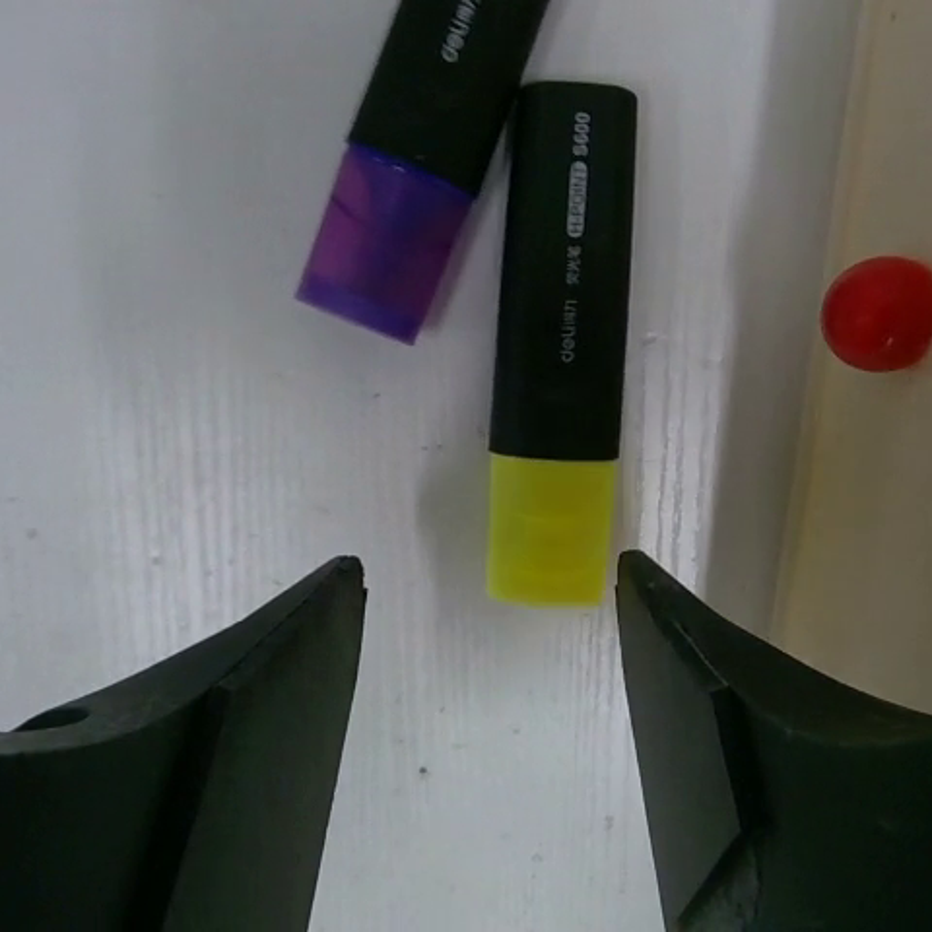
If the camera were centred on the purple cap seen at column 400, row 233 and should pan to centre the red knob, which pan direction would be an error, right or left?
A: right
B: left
B
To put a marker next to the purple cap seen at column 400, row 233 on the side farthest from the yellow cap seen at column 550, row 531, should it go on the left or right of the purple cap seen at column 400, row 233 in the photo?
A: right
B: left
B
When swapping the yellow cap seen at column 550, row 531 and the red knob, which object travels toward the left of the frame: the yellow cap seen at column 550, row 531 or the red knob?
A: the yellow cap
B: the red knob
B
